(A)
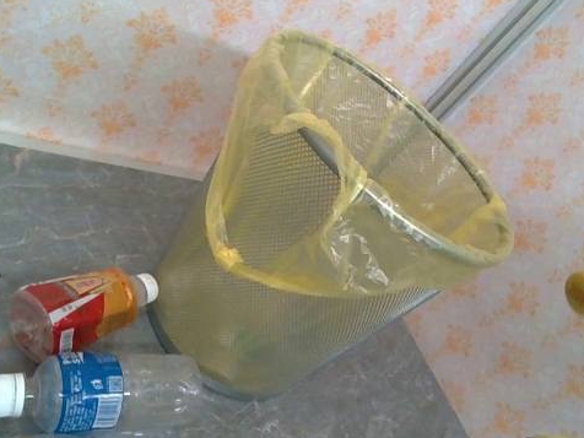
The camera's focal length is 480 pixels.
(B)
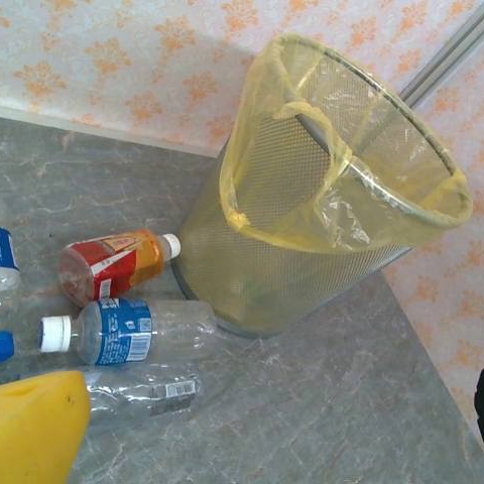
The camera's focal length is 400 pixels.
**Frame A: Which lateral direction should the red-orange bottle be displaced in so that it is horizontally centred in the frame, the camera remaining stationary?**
right

